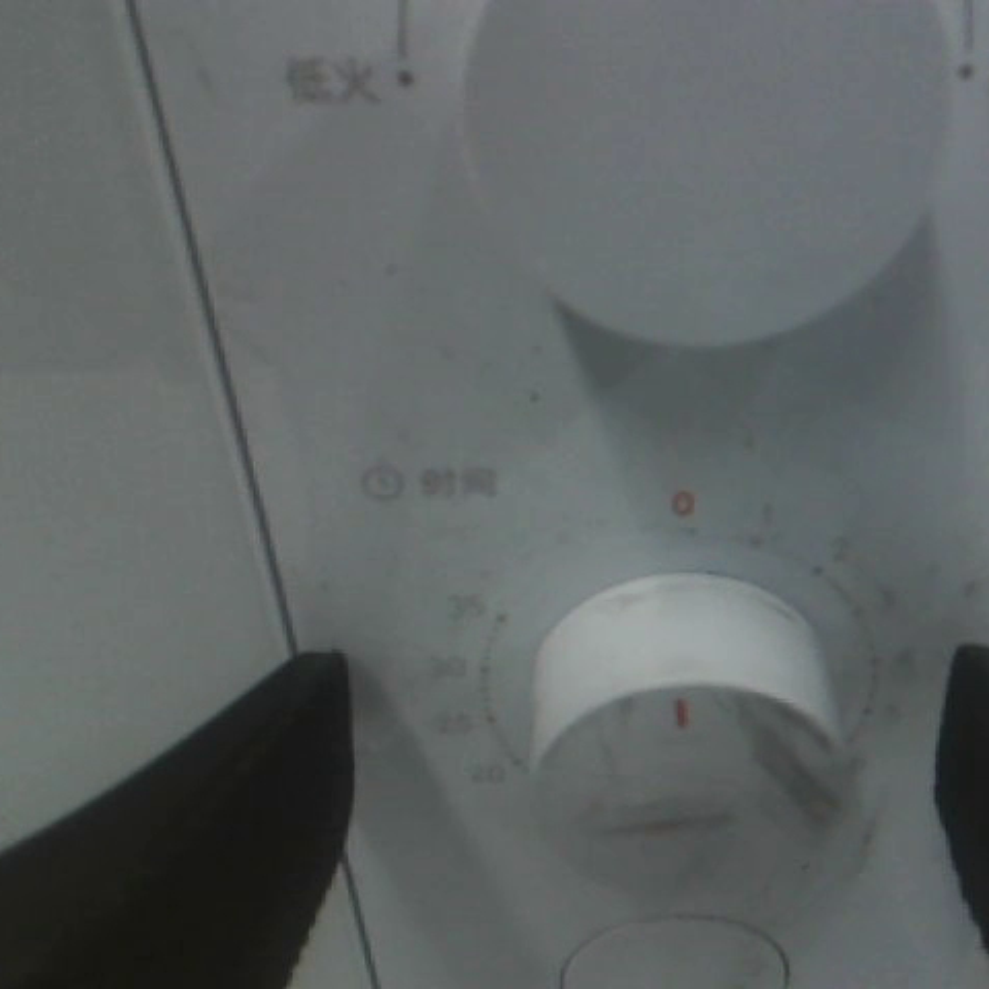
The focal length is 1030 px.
The gripper tips — how far from the round button near [701, 169]?
68 mm
